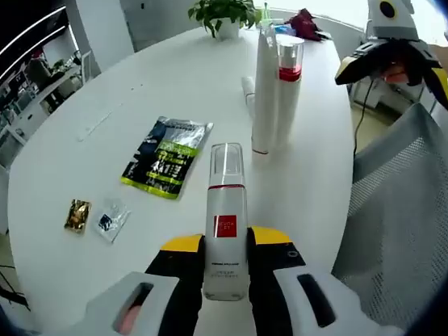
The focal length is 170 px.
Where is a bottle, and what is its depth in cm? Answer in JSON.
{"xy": [226, 221], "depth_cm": 10.2}
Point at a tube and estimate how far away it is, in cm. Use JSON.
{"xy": [265, 91], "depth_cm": 15.1}
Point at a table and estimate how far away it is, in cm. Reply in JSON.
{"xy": [115, 119], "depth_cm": 39.6}
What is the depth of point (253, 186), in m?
0.229
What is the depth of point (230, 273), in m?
0.083
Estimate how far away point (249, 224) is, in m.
0.196
